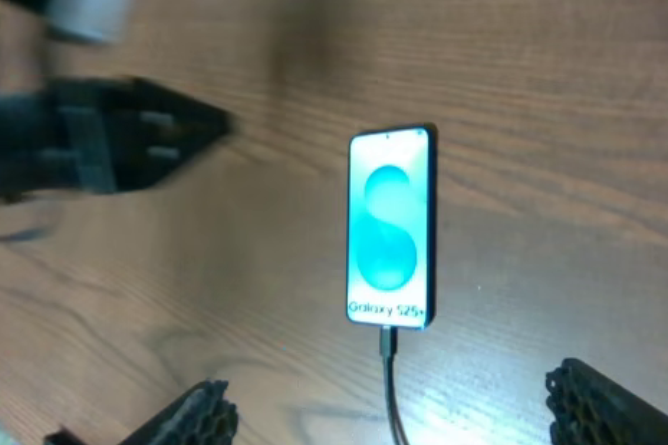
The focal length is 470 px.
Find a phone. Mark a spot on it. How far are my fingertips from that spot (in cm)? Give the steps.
Where the fingertips would meet: at (372, 410), depth: about 9.5 cm
Phone: at (392, 154), depth: about 37.6 cm
Ahead = object depth - fingertip depth = 37.6 - 9.5 = 28.1 cm
Right of the fingertips: about 1.6 cm
Down from the fingertips: about -10.3 cm
Distance = sqrt(ahead^2 + right^2 + down^2) = sqrt(28.1^2 + 1.6^2 + (-10.3)^2) = 30.0 cm
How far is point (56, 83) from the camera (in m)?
0.26
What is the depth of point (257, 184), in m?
0.45
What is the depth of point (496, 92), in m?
0.35
